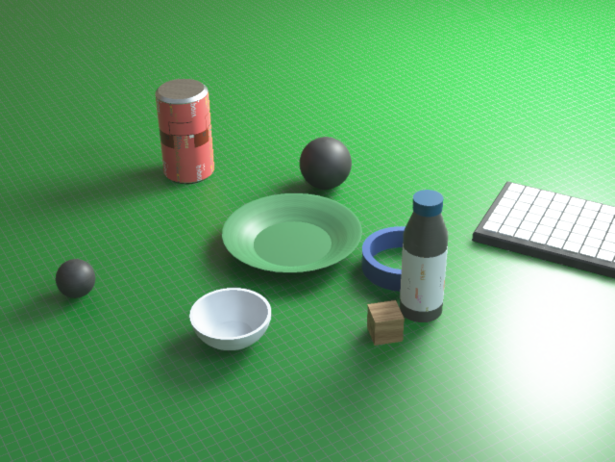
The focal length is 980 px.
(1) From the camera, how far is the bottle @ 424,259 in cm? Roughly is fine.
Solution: Roughly 99 cm.
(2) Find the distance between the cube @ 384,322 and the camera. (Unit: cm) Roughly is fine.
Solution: Roughly 99 cm.
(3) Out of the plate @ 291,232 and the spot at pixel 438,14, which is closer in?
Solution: The plate @ 291,232.
